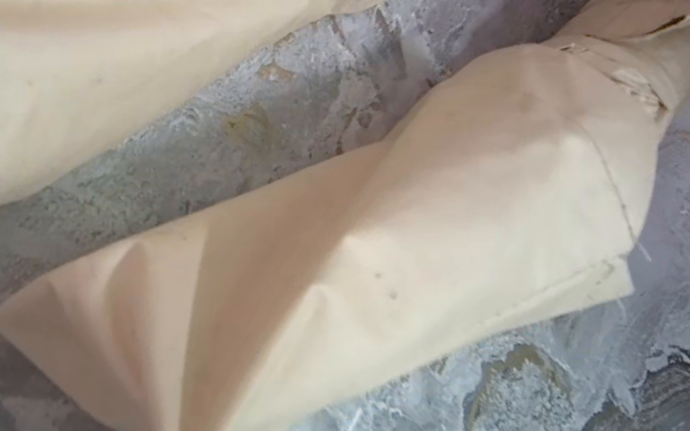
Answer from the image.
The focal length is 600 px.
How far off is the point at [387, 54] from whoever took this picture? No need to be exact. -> Approx. 20 centimetres.
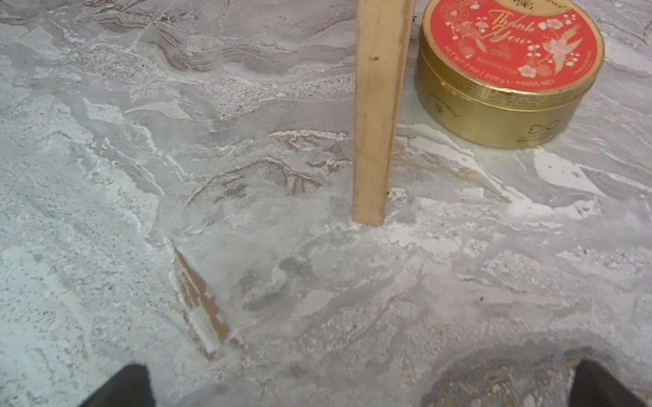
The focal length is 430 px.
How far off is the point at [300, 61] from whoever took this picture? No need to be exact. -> Approx. 27 centimetres.
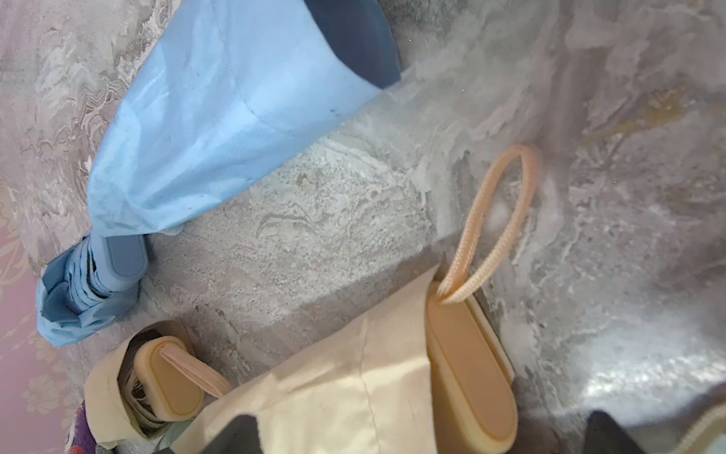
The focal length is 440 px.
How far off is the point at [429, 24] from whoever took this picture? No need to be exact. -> Approx. 14 centimetres.
